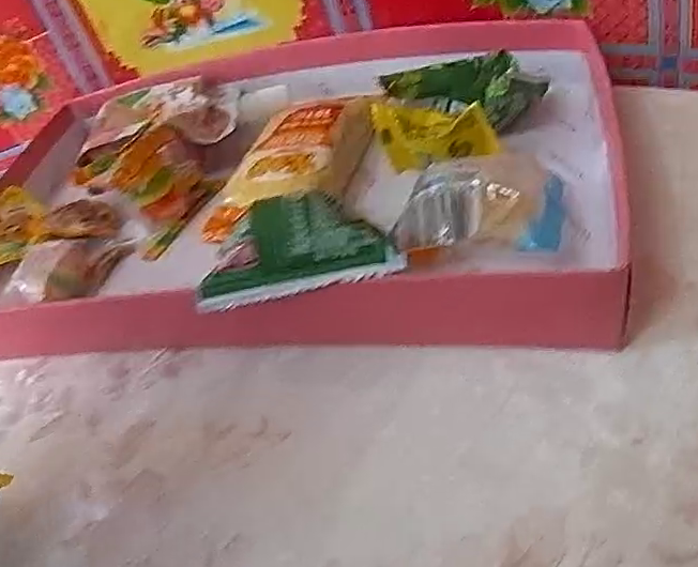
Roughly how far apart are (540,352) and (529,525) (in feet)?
0.18

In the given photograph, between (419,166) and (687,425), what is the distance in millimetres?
139

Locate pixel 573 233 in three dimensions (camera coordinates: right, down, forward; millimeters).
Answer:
(73, -19, 210)

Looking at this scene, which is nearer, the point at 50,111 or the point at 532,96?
the point at 532,96

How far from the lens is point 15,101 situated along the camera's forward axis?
350 millimetres

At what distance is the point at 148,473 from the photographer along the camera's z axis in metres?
0.18

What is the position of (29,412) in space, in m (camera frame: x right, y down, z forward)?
(-0.118, 0.042, 0.219)

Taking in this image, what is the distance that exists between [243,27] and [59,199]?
12.8 cm

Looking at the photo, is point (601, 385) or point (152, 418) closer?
point (601, 385)

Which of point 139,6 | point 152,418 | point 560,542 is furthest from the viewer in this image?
point 139,6

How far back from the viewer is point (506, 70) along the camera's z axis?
0.25m

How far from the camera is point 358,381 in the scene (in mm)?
189

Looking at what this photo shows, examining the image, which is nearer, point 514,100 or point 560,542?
point 560,542

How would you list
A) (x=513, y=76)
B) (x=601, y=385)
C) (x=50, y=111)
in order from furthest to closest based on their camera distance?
(x=50, y=111)
(x=513, y=76)
(x=601, y=385)

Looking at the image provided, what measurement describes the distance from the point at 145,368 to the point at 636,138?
0.688ft

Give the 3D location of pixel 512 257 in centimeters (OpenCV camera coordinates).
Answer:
(5.0, -1.0, 20.2)

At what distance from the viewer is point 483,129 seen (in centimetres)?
22.8

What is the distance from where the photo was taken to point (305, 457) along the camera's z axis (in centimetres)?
17.5

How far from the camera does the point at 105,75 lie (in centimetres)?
33.7

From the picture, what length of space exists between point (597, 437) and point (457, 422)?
3.8 cm

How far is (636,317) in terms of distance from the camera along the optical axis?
0.18 meters

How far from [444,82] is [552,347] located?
0.12 metres

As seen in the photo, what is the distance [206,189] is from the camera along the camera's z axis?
0.915ft
